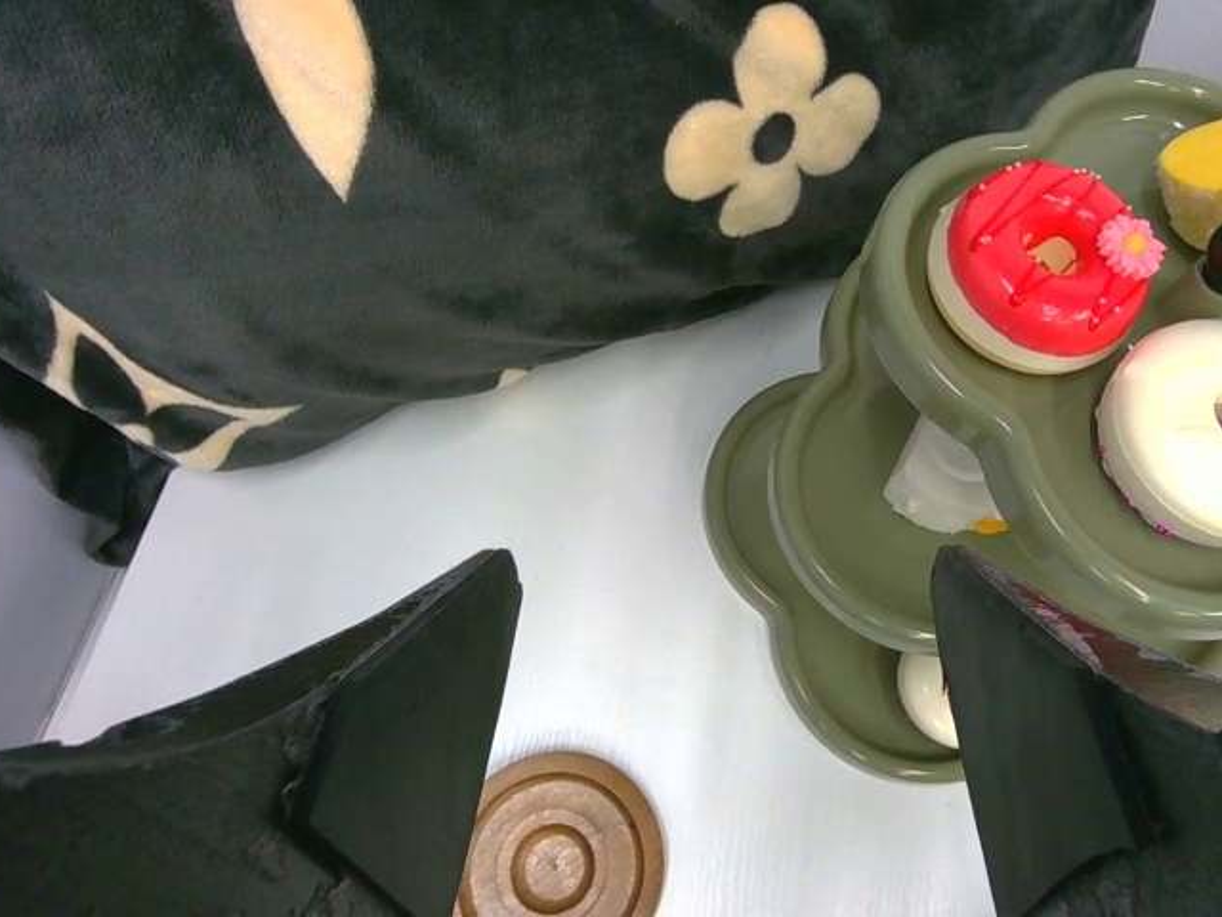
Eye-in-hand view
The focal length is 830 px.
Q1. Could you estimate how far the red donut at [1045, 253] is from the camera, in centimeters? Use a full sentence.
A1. In camera coordinates, the red donut at [1045, 253] has a depth of 25.7 cm.

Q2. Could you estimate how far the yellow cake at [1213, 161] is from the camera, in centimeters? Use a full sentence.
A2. In camera coordinates, the yellow cake at [1213, 161] has a depth of 26.8 cm.

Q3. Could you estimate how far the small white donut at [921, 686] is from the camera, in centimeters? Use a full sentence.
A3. In camera coordinates, the small white donut at [921, 686] has a depth of 43.0 cm.

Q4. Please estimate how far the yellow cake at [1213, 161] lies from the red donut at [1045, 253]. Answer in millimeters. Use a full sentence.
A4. The yellow cake at [1213, 161] and the red donut at [1045, 253] are 68 mm apart.

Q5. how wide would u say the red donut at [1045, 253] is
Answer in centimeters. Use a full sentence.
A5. The red donut at [1045, 253] measures 6.4 cm across.

